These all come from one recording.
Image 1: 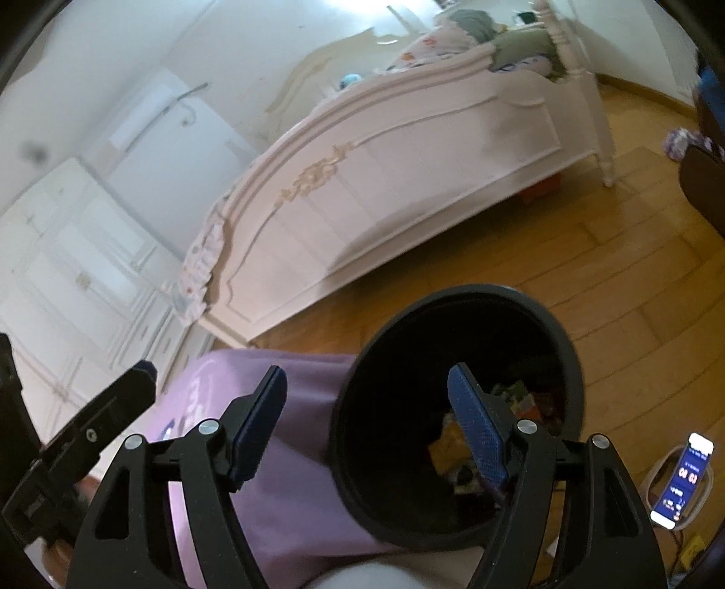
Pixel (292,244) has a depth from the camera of 0.99 m.
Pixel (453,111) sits 0.63 m from the camera.
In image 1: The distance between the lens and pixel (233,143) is 2.45 m.
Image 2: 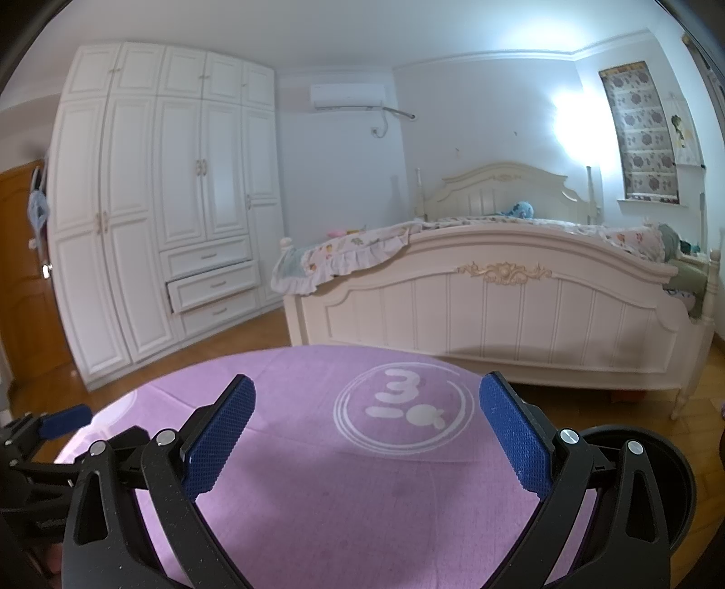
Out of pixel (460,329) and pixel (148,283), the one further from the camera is pixel (148,283).
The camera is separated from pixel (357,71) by 2.44 m.
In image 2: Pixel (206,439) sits 0.06 m from the camera.
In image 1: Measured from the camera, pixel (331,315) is 1.34 m away.
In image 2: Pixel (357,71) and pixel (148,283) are 3.07 m apart.
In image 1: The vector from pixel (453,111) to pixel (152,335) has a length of 2.54 m.
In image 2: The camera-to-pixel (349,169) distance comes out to 2.76 m.
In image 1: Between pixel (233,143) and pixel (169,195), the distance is 0.89 m.
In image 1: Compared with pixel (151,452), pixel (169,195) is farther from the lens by 2.14 m.
